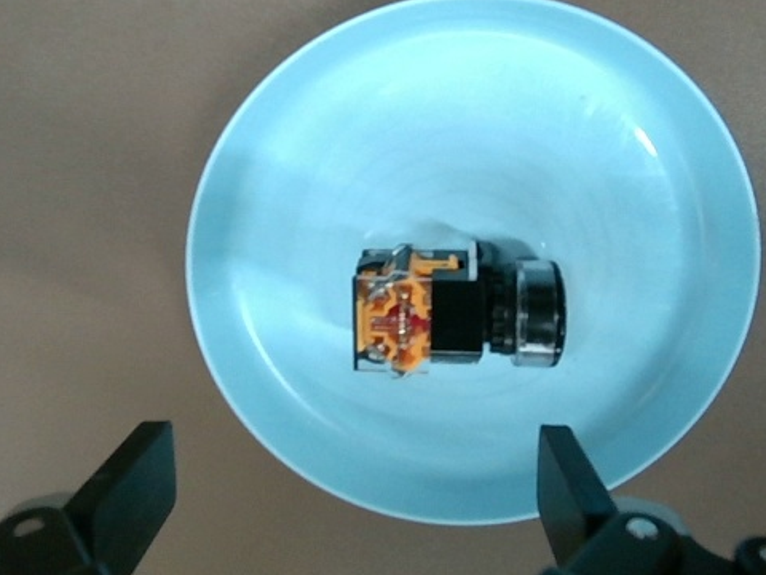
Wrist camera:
How far away along the pointing direction is the blue plate at (643, 138) from the gripper fingertips?
about 1.7 inches
Is the target, the orange switch at (454, 315), left or right of where the fingers are?
right
In which lateral direction, left or right, does the blue plate at (643, 138) sit relative to the gripper?
right
